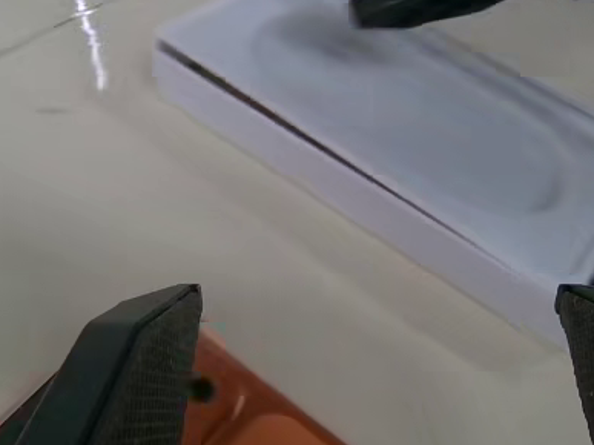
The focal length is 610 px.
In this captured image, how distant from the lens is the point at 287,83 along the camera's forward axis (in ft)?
0.679

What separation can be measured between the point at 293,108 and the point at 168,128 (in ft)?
0.159

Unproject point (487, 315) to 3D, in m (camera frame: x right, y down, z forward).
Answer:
(0.058, 0.028, 0.181)

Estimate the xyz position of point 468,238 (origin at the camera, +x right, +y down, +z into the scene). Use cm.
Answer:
(5.0, 0.5, 17.4)

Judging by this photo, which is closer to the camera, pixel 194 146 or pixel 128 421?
pixel 128 421

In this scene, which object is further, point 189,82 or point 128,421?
point 189,82

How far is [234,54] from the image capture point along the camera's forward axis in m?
0.214

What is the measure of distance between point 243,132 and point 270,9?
0.056 metres

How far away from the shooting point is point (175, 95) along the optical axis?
0.729 ft

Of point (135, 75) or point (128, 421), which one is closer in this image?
point (128, 421)

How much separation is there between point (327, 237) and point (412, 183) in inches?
1.25

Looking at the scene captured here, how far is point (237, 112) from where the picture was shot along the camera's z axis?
20.8cm

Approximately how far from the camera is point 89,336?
7.7cm

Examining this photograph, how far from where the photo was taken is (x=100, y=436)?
62mm

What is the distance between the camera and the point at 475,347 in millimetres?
173

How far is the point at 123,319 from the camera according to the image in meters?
0.081

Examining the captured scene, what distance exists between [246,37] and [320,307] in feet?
0.344

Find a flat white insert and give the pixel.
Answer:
(447,135)
